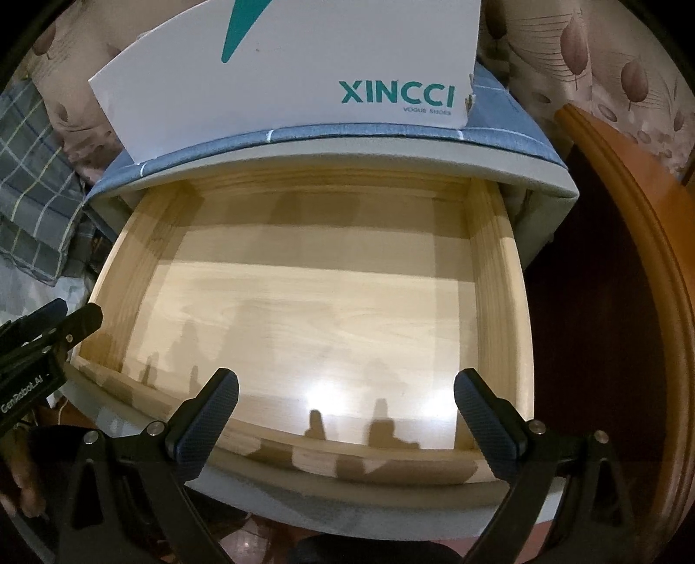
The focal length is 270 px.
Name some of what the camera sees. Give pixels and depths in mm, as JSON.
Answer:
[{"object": "pale wooden drawer", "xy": [500, 282], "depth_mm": 185}, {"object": "white XINCCI shoe box", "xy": [304, 78], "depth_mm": 125}]

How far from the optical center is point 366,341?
0.765 ft

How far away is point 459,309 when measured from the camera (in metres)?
0.239

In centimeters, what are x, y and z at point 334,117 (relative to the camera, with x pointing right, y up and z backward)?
(-0.8, 11.7, -15.0)

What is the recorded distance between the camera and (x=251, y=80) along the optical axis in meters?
0.124

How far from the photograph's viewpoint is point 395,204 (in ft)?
0.992

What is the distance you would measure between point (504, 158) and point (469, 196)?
5.55 inches

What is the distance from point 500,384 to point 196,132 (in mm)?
300

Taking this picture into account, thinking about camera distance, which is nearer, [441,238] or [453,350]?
[453,350]

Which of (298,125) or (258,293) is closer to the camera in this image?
(298,125)

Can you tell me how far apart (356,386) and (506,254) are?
6.37 inches

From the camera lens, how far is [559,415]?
0.175 meters

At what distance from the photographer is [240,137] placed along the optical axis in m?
0.159

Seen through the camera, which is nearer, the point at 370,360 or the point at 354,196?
the point at 370,360

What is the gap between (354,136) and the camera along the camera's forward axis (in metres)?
0.150

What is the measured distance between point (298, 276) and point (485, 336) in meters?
0.187

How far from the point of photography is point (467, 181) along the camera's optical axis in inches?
10.37

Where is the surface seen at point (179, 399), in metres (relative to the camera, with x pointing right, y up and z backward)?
(-0.165, -0.104, -0.214)
